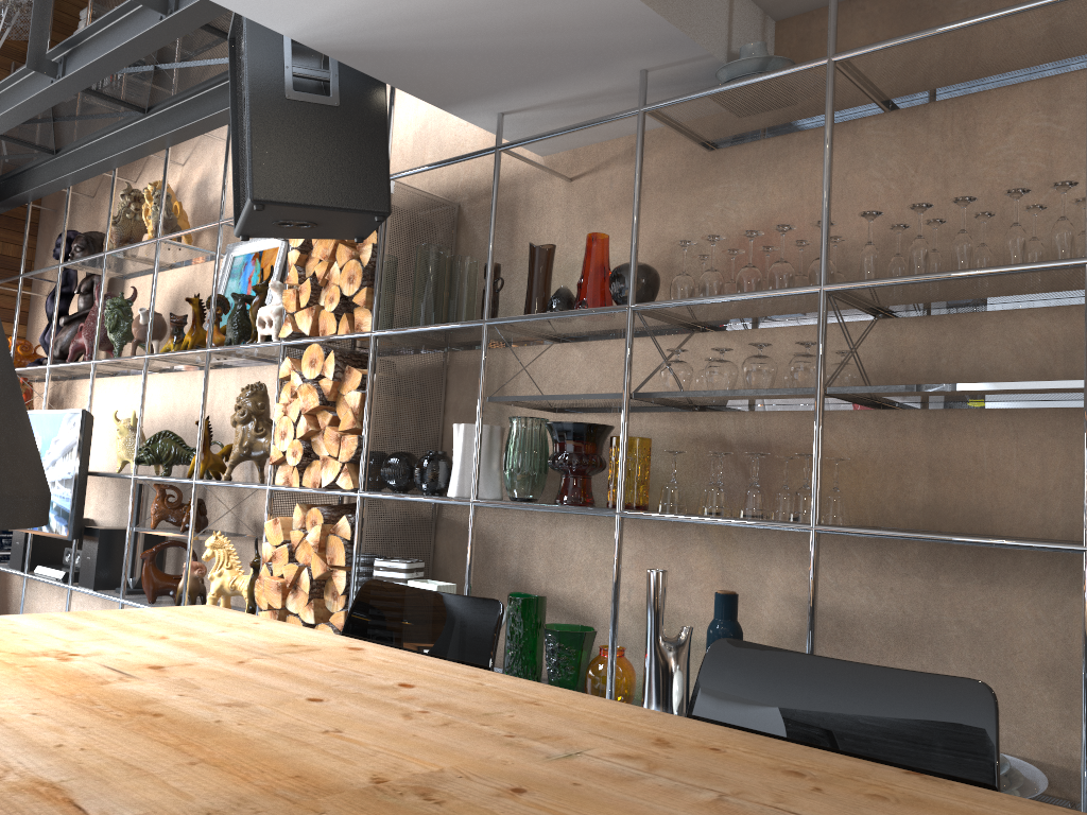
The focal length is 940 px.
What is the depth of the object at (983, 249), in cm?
223.8
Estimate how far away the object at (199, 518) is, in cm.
424.3
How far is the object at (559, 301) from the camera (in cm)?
293.1
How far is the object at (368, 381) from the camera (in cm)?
352.0
